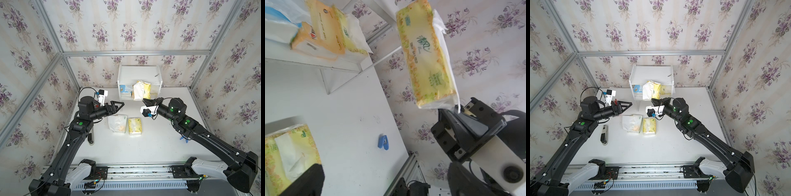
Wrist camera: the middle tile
> What about the orange pack @ (x=317, y=38), within 20 centimetres of the jaw tips? Answer yes or no.
no
